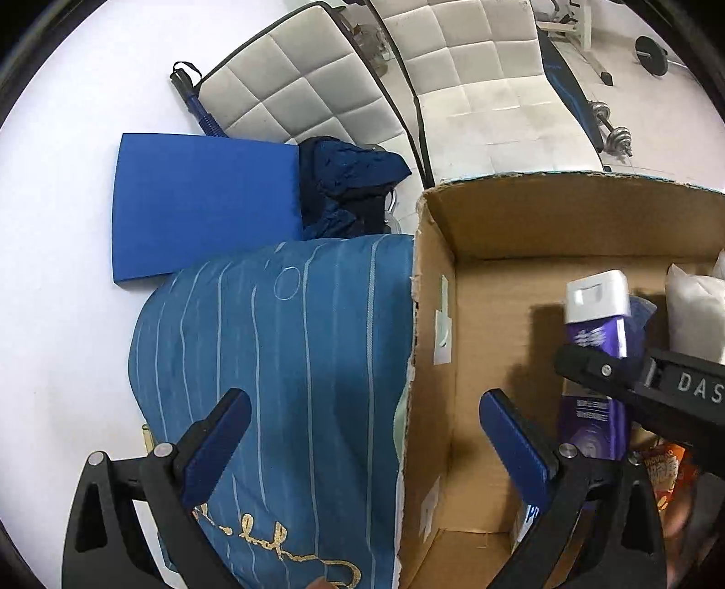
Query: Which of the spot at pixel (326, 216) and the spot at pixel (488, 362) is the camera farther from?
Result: The spot at pixel (326, 216).
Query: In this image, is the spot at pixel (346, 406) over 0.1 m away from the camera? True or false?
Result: True.
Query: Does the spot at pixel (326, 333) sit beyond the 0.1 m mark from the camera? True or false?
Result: True.
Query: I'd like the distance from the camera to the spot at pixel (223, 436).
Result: Approx. 0.079 m.
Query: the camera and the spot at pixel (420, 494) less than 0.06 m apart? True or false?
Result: False.
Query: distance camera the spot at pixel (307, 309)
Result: Approx. 0.265 m.
